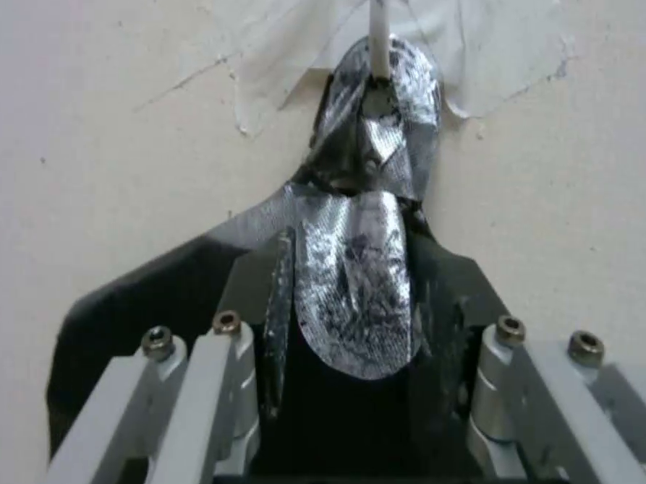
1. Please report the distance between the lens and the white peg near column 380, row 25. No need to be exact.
That's 12 cm.
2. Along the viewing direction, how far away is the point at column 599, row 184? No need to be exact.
I'd say 14 cm.
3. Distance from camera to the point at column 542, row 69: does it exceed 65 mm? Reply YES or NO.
YES.
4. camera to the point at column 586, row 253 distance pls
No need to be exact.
It's 15 cm away.
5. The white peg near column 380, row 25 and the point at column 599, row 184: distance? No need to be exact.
It's about 11 cm.
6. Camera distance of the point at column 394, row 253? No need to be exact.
12 cm or so.
